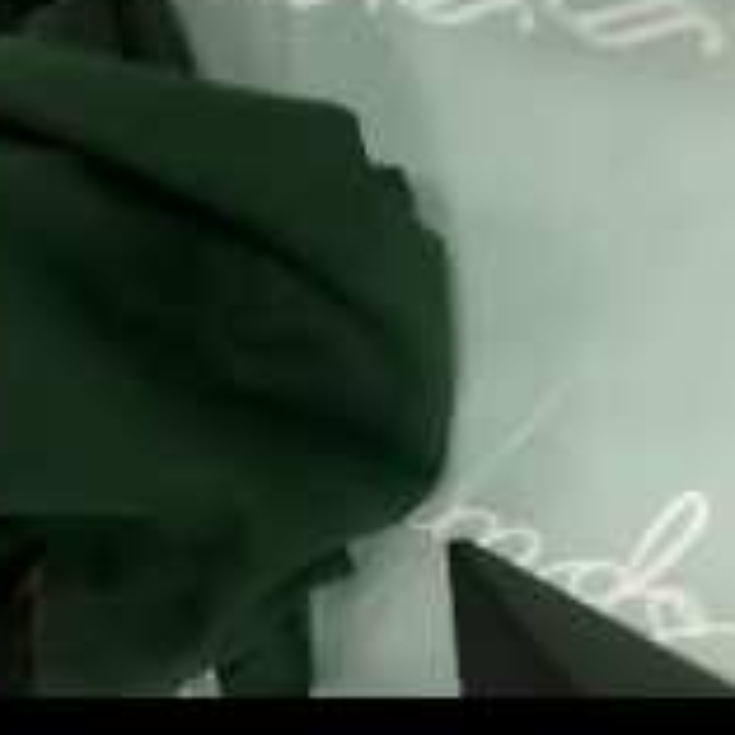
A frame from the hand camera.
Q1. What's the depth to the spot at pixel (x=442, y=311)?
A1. ~233 millimeters.

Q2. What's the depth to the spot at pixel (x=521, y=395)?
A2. ~234 millimeters.

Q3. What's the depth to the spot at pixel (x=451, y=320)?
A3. ~238 millimeters.

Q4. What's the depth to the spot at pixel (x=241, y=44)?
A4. ~246 millimeters.

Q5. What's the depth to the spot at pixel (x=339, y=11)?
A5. ~226 millimeters.

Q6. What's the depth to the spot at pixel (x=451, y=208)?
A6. ~227 millimeters.

